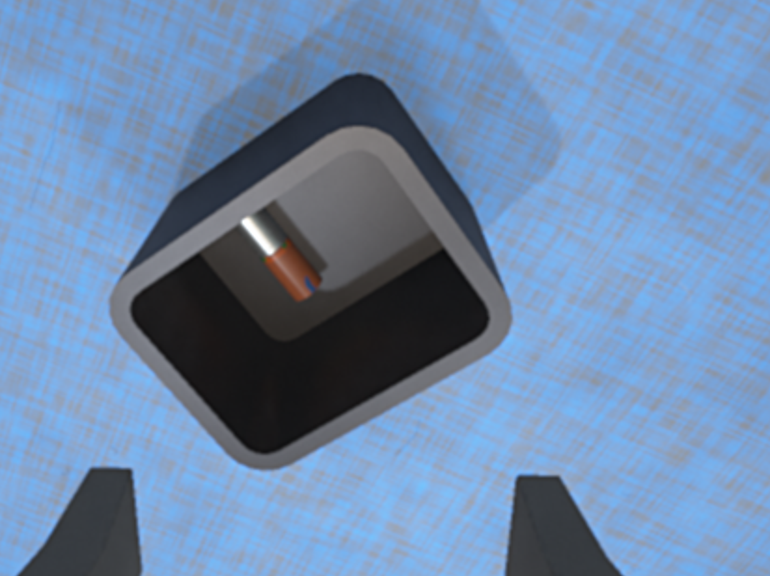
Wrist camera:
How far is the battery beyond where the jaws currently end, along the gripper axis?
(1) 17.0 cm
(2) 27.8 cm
1
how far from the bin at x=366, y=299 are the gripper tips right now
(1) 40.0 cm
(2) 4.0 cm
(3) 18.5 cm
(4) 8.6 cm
3
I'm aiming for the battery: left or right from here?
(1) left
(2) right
1
